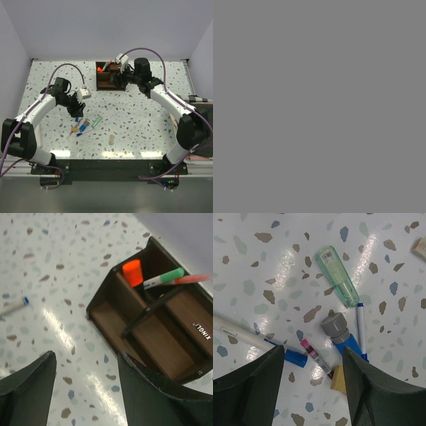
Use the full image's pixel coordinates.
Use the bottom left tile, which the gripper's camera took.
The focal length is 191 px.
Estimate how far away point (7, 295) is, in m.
0.41
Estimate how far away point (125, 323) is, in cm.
33.8
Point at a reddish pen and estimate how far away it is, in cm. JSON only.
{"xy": [193, 278], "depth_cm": 24.1}
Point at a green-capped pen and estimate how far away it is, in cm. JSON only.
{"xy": [164, 278], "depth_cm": 26.7}
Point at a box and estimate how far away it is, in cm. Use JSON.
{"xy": [157, 334], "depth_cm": 29.2}
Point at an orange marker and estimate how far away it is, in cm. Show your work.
Pixel: (132, 271)
Opposite edges: (130, 261), (134, 286)
Apparent size = sqrt((134 - 130)**2 + (286 - 261)**2) = 25 px
Physical size ~ 3.6 cm
Depth = focal length * physical size / apparent size = 191 * 3.6 / 25 = 27.5 cm
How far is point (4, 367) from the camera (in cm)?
35.8
